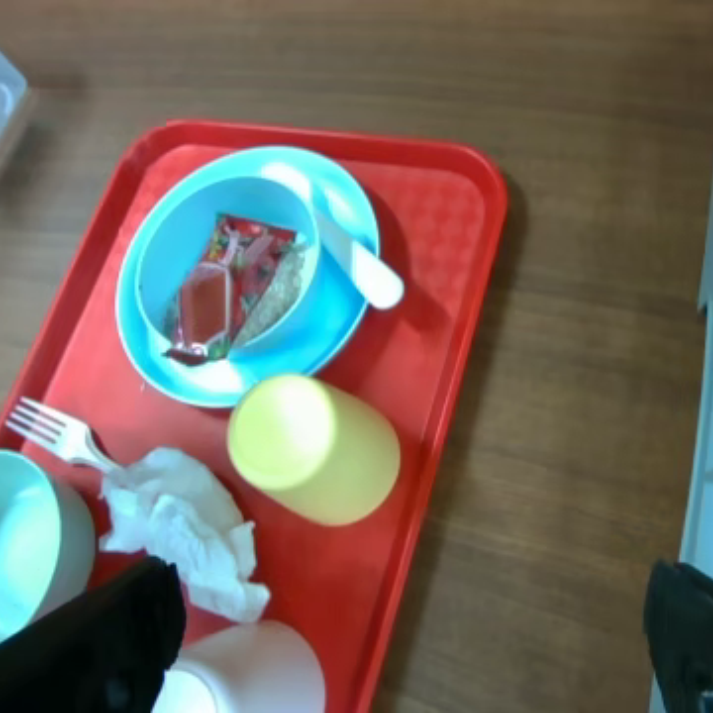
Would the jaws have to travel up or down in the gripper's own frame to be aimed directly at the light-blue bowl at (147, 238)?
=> down
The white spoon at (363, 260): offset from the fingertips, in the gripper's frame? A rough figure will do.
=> left by 0.03 m, down by 0.04 m and forward by 0.30 m
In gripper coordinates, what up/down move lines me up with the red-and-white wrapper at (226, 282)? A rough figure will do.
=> down by 0.04 m
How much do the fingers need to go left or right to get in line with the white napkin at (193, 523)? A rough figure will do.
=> left by 0.11 m
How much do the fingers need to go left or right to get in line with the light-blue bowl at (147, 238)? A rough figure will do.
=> left by 0.18 m
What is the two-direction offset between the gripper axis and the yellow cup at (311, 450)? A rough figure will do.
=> left by 0.05 m and down by 0.09 m
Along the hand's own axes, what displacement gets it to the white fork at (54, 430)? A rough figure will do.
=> left by 0.24 m, down by 0.15 m and forward by 0.29 m
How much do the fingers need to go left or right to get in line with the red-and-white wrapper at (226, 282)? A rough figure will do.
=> left by 0.11 m
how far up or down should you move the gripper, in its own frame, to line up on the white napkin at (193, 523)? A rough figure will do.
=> down by 0.13 m
